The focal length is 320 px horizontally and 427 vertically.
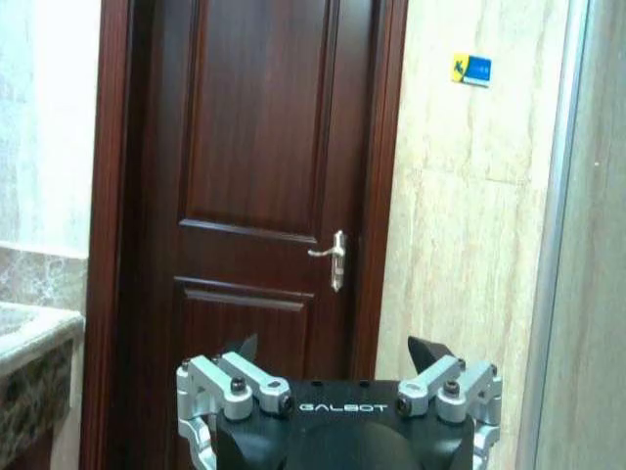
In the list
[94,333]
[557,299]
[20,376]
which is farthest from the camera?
[557,299]

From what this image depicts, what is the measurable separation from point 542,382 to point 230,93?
1.154 meters

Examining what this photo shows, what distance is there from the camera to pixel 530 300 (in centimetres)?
98.6

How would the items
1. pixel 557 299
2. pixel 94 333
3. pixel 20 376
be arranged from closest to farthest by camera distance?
pixel 20 376
pixel 94 333
pixel 557 299

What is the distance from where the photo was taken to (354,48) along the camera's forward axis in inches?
39.98

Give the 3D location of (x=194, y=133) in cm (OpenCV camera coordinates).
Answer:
(-37.7, -24.3, 98.6)

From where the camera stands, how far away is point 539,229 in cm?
98.4

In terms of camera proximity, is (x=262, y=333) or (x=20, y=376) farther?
(x=262, y=333)

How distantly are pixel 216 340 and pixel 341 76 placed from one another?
741 mm

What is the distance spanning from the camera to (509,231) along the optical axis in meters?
0.975

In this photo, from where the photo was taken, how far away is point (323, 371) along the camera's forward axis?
103.3cm

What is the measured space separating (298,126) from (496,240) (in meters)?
0.665

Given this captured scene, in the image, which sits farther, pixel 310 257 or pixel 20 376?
pixel 310 257

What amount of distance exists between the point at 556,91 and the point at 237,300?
1.103 meters

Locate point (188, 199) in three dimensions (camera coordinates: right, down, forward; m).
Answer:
(-0.396, -0.091, 0.990)

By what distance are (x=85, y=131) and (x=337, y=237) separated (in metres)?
0.752

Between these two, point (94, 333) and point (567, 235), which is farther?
point (567, 235)

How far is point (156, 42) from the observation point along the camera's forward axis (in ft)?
3.143

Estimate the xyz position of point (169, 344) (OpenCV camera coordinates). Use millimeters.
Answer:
(-458, 247, 997)

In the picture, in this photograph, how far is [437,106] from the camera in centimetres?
94.9

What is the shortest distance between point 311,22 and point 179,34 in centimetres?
40.6

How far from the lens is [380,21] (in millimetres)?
951

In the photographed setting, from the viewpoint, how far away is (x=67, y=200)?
877 mm
